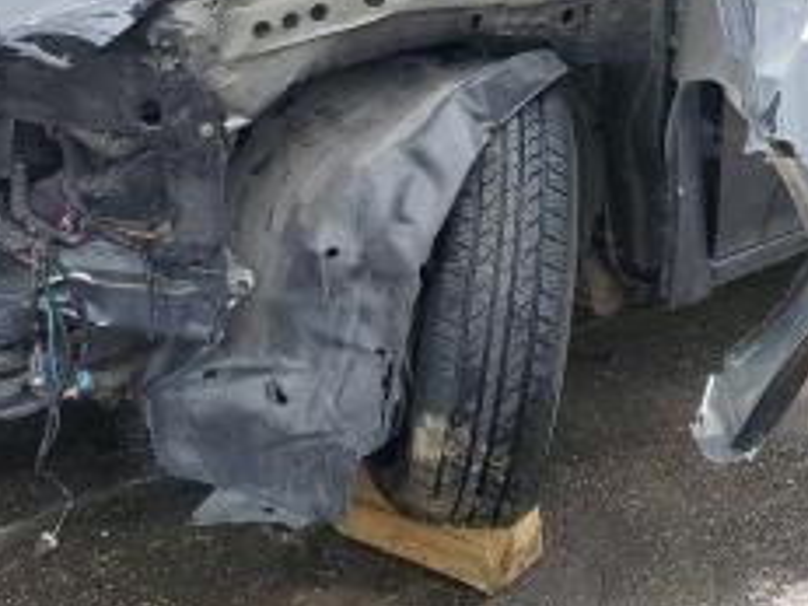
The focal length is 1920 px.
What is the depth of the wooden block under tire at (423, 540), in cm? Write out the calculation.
Opposite edges: (340, 515), (542, 556)
Actual size ≈ 36.3 cm
Size in the image = √((542 − 340)² + (556 − 515)²) = 206 px
Distance from the camera = focal length × actual size / size in the image = 1920 × 36.3 / 206 = 338.3 cm
